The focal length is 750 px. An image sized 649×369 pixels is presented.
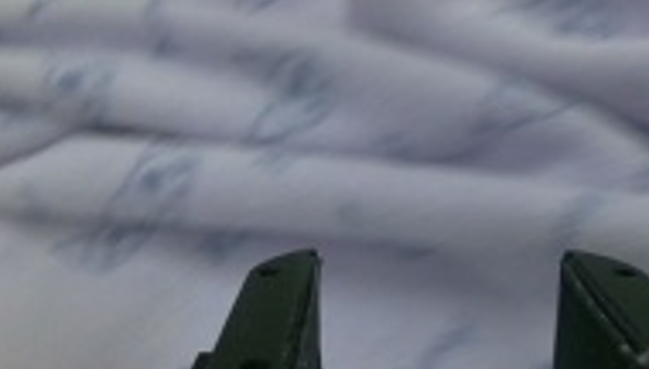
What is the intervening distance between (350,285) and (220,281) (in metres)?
0.037

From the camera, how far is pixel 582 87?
0.202m

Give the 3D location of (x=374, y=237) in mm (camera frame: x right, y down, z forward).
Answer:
(13, 14, 195)

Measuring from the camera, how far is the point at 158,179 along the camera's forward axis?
0.722ft

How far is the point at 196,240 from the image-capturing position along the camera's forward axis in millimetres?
215

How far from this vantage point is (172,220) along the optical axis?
216 mm

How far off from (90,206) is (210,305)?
52 mm

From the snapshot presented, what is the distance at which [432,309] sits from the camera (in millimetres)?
185

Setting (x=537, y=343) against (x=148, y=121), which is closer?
(x=537, y=343)

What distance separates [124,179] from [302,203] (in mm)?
57

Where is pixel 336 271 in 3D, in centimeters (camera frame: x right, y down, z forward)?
(0.3, 2.4, 19.8)

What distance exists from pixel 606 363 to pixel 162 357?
0.142 metres

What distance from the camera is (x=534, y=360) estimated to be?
17.1 cm

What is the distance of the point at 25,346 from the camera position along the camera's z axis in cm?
20.7

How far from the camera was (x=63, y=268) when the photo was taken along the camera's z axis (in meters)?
0.220

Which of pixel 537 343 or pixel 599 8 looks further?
pixel 599 8

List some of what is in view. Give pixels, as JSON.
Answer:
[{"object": "towel", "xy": [609, 114]}]
